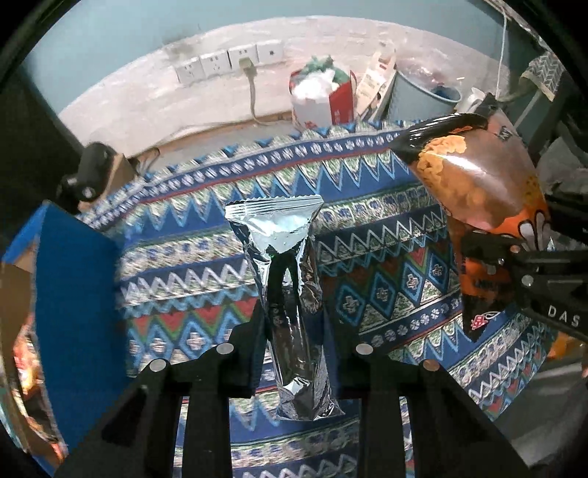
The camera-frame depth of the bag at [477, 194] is 4 in.
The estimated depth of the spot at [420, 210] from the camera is 9 in.
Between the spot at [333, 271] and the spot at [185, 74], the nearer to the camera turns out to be the spot at [333, 271].
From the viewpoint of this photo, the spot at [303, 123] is 23 in away.
